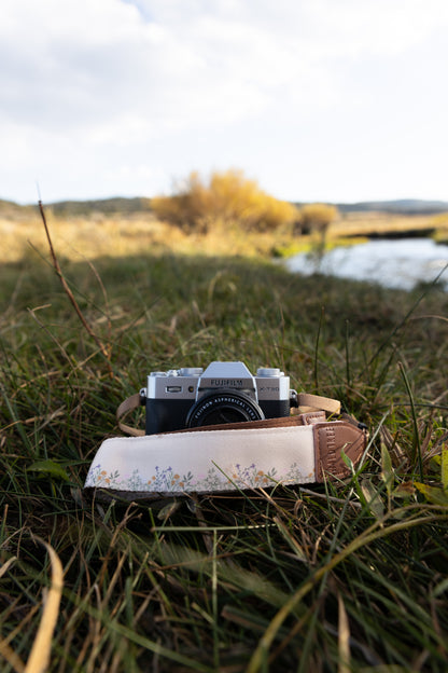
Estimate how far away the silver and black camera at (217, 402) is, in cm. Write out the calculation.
Endpoints: (141, 402), (290, 382)
Physical size ≈ 12.8 cm
Size in the image = √((290 − 141)² + (402 − 382)²) = 150 px
Focal length ≈ 420 px
Depth = focal length × physical size ÷ size in the image = 420 × 12.8 ÷ 150 = 35.8 cm
